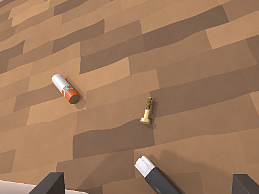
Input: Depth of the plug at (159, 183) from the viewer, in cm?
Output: The camera is 15.4 cm from the plug at (159, 183).
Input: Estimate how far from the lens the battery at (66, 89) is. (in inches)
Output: Its depth is about 9.5 in.
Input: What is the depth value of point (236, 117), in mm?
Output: 162 mm from the camera.
